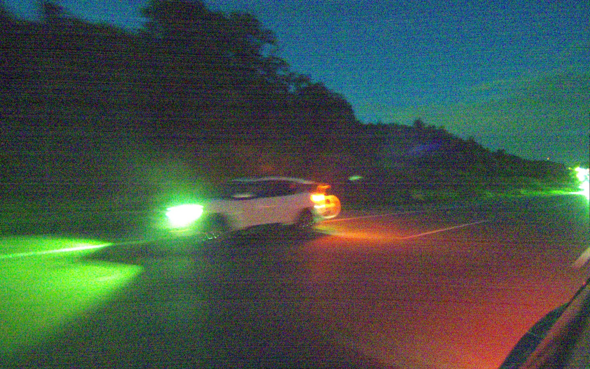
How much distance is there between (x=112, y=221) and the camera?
33.7 ft

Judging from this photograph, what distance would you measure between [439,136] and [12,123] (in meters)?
72.5

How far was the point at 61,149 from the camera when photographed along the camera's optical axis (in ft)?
46.3

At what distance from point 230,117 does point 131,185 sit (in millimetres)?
12450

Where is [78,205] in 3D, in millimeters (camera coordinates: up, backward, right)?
(-791, -10277, -7175)

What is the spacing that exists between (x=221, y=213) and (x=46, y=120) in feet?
49.2

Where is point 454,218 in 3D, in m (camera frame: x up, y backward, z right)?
(-1.51, -12.76, 6.82)

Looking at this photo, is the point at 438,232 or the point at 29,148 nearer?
the point at 438,232

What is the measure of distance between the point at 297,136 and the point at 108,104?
17305mm

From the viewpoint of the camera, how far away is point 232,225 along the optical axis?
7115mm

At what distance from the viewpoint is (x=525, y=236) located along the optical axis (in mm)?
8531

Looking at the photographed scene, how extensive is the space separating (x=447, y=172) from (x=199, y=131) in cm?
3257

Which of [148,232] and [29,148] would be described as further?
[29,148]

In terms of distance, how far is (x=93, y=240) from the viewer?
7.74 meters

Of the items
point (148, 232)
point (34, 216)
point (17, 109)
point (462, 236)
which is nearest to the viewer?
point (462, 236)

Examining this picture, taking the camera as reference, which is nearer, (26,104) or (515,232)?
(515,232)

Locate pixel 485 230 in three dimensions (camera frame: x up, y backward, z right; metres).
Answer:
(-1.49, -9.66, 6.15)

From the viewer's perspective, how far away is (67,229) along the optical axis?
9268 millimetres

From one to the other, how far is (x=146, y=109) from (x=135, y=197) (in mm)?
13992

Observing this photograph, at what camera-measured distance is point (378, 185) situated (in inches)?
1027

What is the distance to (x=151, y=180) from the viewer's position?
14.8 m

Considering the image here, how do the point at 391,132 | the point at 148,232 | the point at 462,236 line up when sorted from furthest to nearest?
the point at 391,132 > the point at 148,232 > the point at 462,236

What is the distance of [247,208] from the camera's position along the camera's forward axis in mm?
7215
